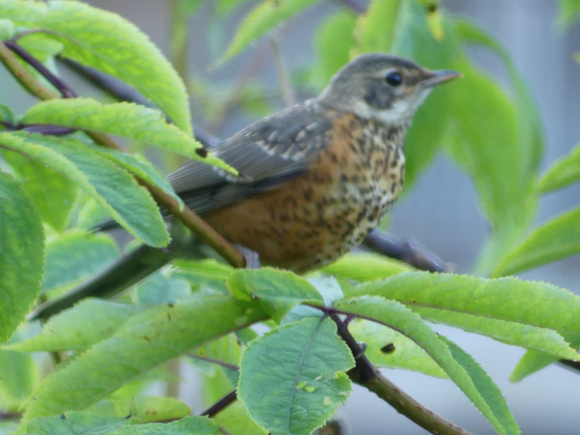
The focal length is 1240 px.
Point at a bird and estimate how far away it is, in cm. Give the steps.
Location: (296, 174)
Opposite edges: (29, 316), (458, 76)
Apparent size = √((458 - 29)² + (316 - 76)²) = 492 px
Physical size ≈ 24.6 cm
Depth = focal length × physical size / apparent size = 1240 × 24.6 / 492 = 62.0 cm
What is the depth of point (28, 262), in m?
0.41
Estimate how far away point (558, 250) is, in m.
0.48
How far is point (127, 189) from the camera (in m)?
0.41
